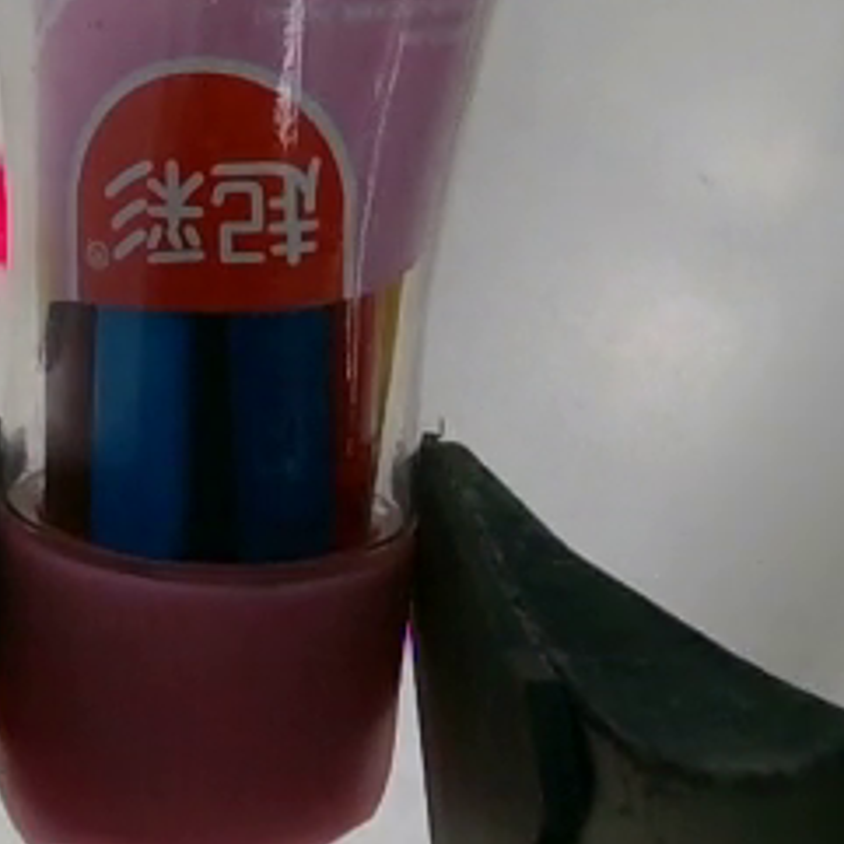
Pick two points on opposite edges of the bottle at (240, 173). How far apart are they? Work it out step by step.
Actual size ~ 4.1 cm
Endpoints: (8, 173), (443, 173)
Size in the image = 443 - 8 = 435 px
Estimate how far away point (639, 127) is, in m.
0.411
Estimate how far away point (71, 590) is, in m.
0.125
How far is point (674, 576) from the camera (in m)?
0.411
